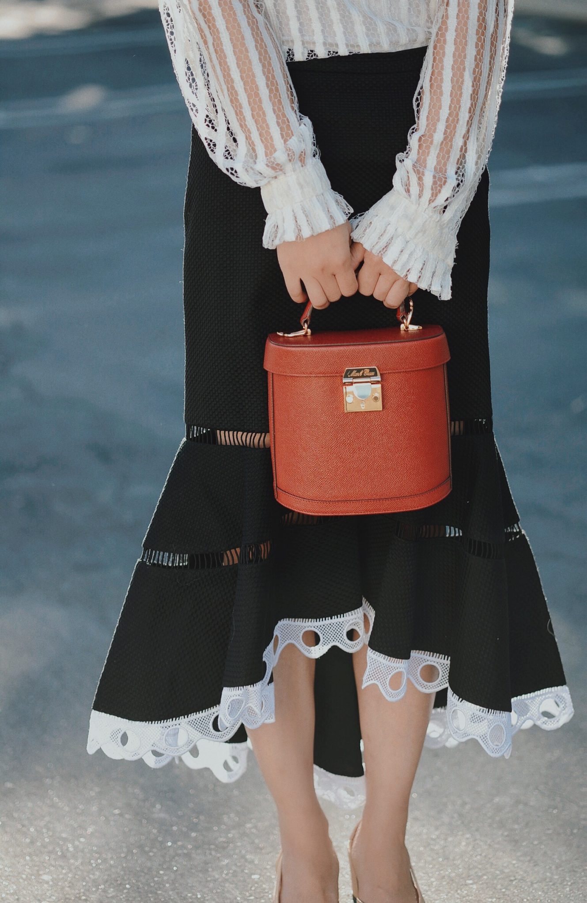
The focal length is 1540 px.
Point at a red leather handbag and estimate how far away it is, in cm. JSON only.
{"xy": [359, 418], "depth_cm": 154.9}
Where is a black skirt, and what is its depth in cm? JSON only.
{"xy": [331, 562], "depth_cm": 172.4}
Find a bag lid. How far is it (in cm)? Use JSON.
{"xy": [356, 351], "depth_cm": 153.0}
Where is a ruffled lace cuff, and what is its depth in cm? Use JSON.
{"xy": [409, 242], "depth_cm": 153.8}
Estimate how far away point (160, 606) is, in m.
1.732
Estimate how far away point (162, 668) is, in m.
1.732
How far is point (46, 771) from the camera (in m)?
2.042
